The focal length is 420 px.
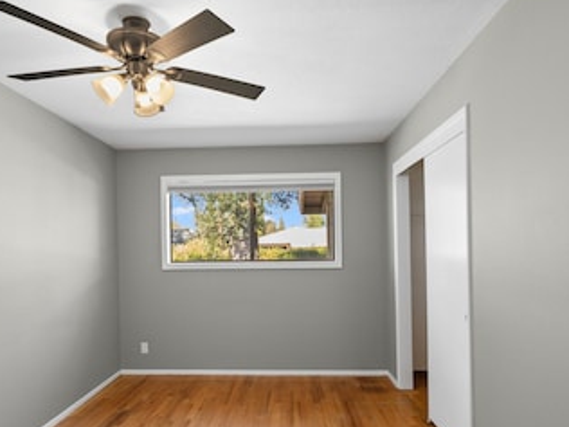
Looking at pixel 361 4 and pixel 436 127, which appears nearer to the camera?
pixel 361 4

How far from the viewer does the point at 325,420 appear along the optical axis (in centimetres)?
306

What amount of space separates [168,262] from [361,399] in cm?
233

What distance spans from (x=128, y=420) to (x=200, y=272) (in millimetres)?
1651

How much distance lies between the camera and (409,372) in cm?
387

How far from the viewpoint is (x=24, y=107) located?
2.90 metres

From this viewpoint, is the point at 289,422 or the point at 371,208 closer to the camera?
the point at 289,422

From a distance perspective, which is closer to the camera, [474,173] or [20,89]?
[474,173]

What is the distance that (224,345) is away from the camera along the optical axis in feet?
13.9

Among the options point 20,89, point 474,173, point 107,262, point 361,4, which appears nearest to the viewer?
point 361,4

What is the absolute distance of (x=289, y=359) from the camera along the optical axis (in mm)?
4235

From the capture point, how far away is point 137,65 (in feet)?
6.49

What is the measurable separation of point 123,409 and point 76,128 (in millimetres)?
2428

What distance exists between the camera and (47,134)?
10.4 feet

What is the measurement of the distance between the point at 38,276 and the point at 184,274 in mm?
1598

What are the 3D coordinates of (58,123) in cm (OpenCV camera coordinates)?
(-182, -69, 334)

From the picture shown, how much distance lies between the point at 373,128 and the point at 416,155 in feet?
2.37

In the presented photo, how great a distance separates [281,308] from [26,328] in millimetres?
2346

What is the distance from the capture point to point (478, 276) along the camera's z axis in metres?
2.29

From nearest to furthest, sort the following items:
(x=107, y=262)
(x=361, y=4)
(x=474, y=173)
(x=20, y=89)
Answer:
(x=361, y=4) → (x=474, y=173) → (x=20, y=89) → (x=107, y=262)

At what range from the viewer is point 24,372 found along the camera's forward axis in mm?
2678

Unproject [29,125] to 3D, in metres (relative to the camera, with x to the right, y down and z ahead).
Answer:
(-1.81, -0.60, 2.95)

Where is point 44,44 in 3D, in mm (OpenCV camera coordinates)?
(-1270, -869, 2232)
